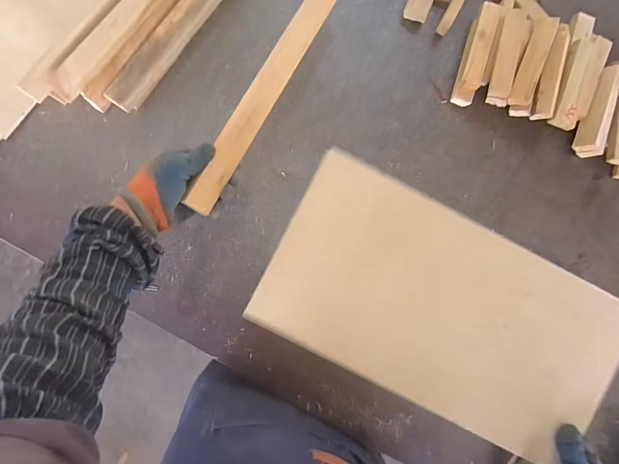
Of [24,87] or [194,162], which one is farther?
[24,87]

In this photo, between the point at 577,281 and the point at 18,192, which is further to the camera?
the point at 18,192

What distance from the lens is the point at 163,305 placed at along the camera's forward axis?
0.571m

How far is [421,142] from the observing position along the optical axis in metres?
0.627

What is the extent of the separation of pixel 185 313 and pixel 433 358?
373mm

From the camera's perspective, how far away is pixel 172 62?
1.920 feet

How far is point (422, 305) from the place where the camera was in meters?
0.444

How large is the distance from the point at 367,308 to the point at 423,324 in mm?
72

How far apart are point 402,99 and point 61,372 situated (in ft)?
1.978

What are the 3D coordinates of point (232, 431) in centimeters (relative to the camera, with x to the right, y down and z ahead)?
(-9.0, 23.5, 42.6)

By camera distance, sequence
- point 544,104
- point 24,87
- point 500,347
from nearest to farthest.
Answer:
point 500,347 < point 24,87 < point 544,104

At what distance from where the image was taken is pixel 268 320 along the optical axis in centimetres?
44.0

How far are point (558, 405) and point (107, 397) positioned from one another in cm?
137.4

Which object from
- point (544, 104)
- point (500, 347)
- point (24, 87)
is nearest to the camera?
point (500, 347)

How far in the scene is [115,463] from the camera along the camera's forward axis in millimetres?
1249

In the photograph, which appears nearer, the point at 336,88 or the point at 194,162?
the point at 194,162

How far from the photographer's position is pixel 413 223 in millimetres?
431

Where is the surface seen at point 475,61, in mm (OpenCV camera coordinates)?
(283, -291, 611)

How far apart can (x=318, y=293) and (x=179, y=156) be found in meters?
0.242

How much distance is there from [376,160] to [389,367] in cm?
33.3

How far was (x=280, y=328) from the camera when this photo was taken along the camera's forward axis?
1.445ft

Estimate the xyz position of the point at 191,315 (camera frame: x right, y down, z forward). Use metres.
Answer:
(-0.187, 0.132, 0.573)

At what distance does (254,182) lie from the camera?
590 millimetres
